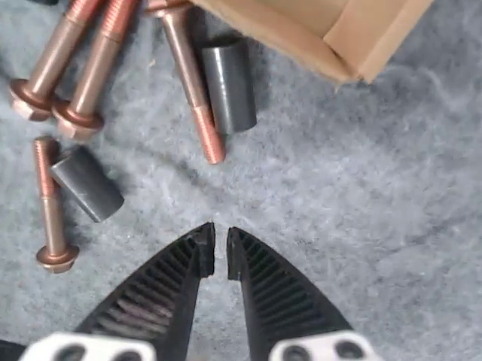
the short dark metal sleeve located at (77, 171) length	1.4 in
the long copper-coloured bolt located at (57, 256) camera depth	7.3 in
